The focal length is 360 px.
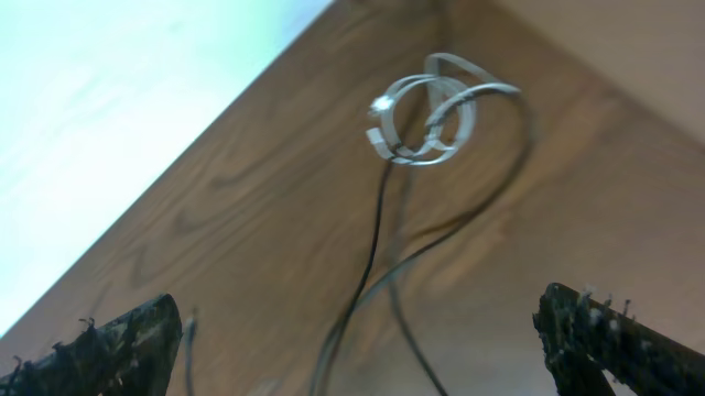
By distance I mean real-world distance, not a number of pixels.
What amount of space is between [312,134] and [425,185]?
0.151 metres

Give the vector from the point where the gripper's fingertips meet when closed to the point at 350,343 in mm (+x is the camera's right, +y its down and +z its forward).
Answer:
(2, 121, 281)

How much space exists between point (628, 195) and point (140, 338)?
39.4 centimetres

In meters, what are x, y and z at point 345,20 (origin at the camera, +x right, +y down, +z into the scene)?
(-0.005, -0.224, 0.452)

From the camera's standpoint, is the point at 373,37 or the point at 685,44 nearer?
the point at 685,44

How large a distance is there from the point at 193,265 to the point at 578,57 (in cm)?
49.6

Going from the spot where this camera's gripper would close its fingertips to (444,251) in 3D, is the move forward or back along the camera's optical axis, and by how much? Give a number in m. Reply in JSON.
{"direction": "forward", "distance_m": 0.271}

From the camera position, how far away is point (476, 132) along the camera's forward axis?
14.91 inches

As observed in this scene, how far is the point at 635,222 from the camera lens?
0.322 m

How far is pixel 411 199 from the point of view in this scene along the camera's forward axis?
38.6 cm

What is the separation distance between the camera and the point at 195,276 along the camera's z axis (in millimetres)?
447

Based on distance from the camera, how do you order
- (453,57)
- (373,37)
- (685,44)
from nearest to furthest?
1. (685,44)
2. (453,57)
3. (373,37)

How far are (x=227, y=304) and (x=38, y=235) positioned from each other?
0.815 ft

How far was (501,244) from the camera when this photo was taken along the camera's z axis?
1.153ft

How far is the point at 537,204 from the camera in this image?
0.349 metres

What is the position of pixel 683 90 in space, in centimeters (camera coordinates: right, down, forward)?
(27.6, -8.7, 29.2)

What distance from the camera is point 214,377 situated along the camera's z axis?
16.31 inches

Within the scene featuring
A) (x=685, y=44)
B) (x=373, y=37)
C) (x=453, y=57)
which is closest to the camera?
(x=685, y=44)

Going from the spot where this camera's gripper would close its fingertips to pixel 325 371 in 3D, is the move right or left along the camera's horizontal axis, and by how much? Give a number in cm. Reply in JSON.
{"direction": "left", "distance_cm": 2.5}

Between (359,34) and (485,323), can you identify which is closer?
(485,323)

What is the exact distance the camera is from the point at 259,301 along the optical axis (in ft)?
1.363

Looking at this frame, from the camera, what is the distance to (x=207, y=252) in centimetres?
44.8

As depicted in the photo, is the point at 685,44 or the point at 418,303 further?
the point at 418,303

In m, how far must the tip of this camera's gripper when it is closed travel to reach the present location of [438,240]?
0.290

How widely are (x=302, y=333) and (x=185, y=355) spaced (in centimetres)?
15.7

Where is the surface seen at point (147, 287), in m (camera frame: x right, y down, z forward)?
(-0.265, 0.120, 0.465)

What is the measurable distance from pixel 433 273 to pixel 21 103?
1.363ft
